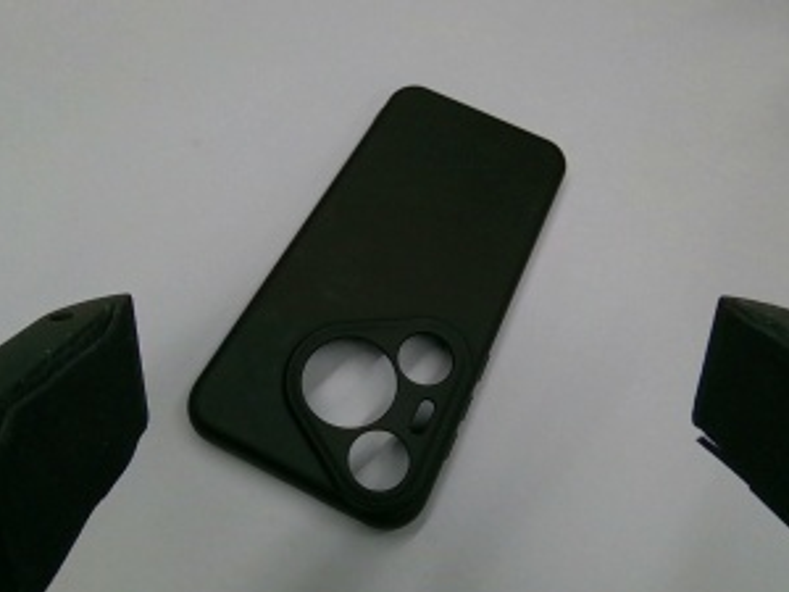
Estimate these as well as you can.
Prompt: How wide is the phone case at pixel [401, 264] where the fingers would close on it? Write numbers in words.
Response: eight centimetres

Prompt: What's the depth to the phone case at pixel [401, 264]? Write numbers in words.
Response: twenty centimetres

